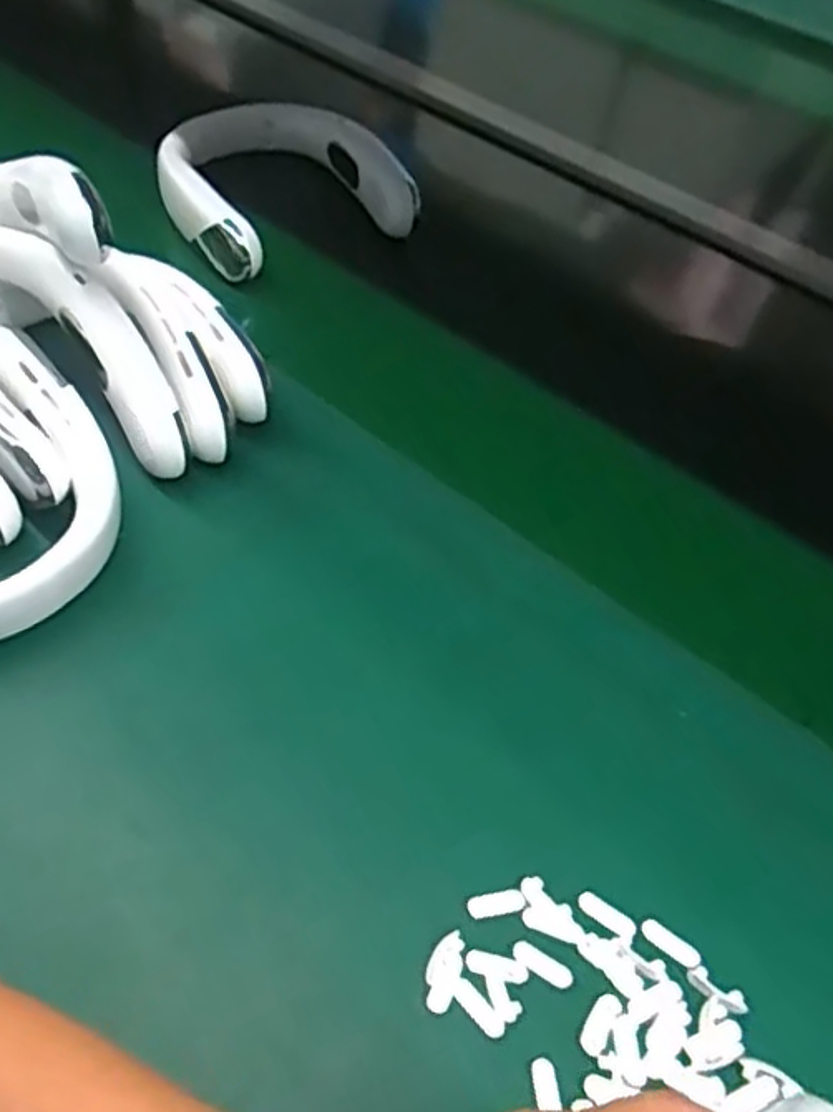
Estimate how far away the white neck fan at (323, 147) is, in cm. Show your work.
Edges: (158, 192), (419, 192)
Physical size ~ 22.5 cm
Size in the image = 419 - 158 = 261 px
Focal length ~ 930 px
Distance = focal length * physical size / size in the image = 930 * 22.5 / 261 = 80.2 cm
